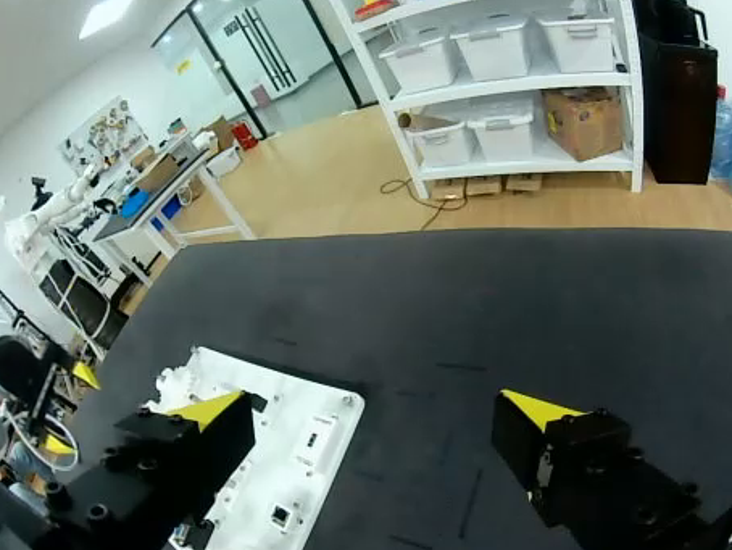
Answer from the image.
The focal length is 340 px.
Question: Is it the spot at pixel (274, 8) or the spot at pixel (179, 307) that's closer to the camera?
Answer: the spot at pixel (179, 307)

Question: Nearer to camera: the spot at pixel (245, 216), or the spot at pixel (229, 426)?
Answer: the spot at pixel (229, 426)

Question: Let me know the depth of the spot at pixel (555, 154).
Answer: 123.7cm

